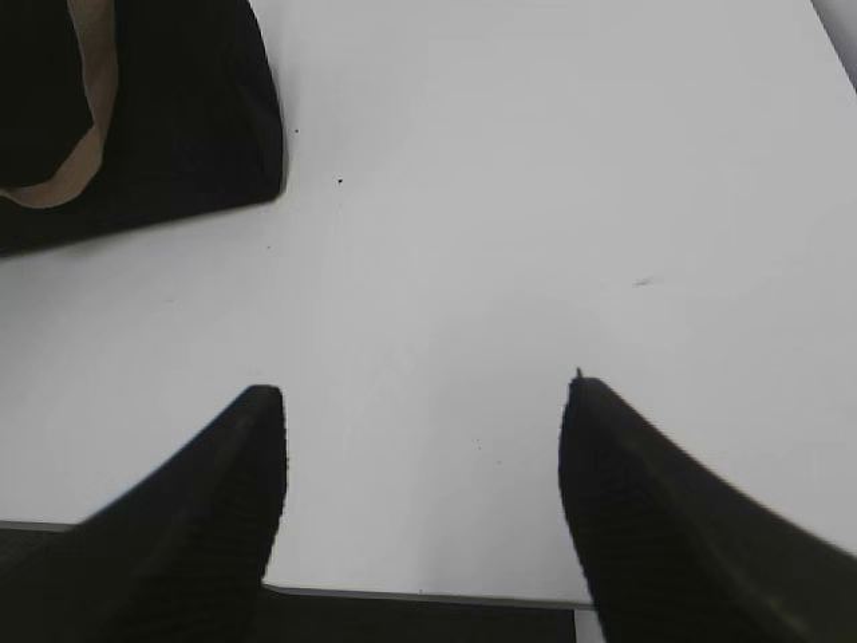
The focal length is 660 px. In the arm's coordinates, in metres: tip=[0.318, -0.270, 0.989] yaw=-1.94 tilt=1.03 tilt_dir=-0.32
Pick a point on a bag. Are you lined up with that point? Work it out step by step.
Bag: at (149, 106)
Where the gripper would land if lowered straight down: (452, 634)
Offset right in the picture ≈ -0.172 m
Offset up in the picture ≈ 0.279 m
Picture right, in the arm's axes = (cos(yaw), sin(yaw)) = (cos(-1.94), sin(-1.94)) = (-0.361, -0.933)
Picture up, in the arm's axes = (-sin(yaw), cos(yaw)) = (0.933, -0.361)
Move = offset right × picture right + offset up × picture up = -0.172 × (-0.361, -0.933) + 0.279 × (0.933, -0.361) = (0.322, 0.060) m
Goal = tip + move = (0.318, -0.270) + (0.322, 0.060) = (0.640, -0.210) m
Length of the move = √(0.322² + 0.060²) = 0.328 m
Lined up (within 0.02 m)? 0.328 ≥ 0.02, so no
